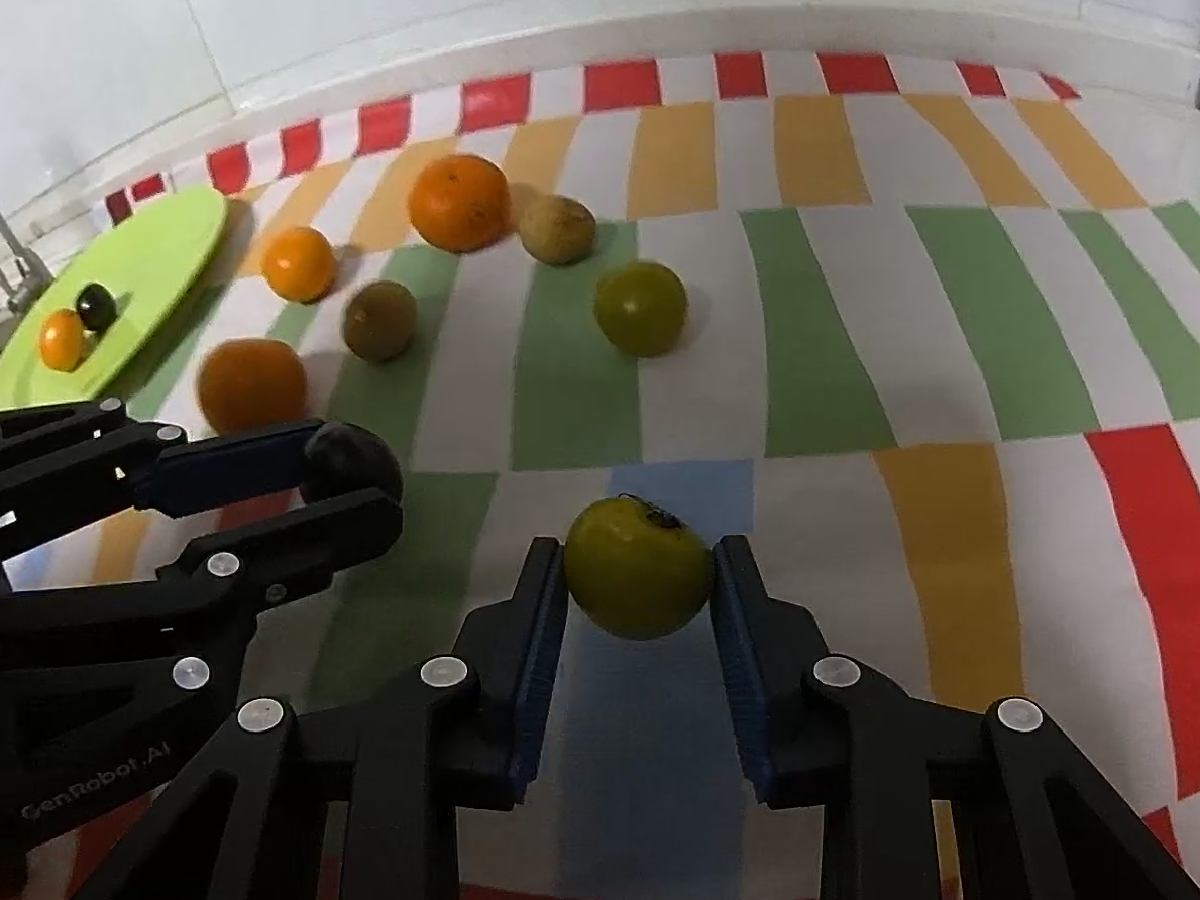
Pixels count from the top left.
> If sunlight bounced off a mirror at the dark round fruit at (345, 460) and landed on the yellow-green tomato at (637, 569), which way in the frame would the reflected light travel, left or right?
right
> Turning the camera which way, right or left, would succeed in moving the dark round fruit at (345, 460) toward the centre of the frame?
left
> If this scene were split into depth-ordered layers for compositing, would the layer for the orange fruit at (457, 196) sit below the layer for the yellow-green tomato at (637, 569)?
yes
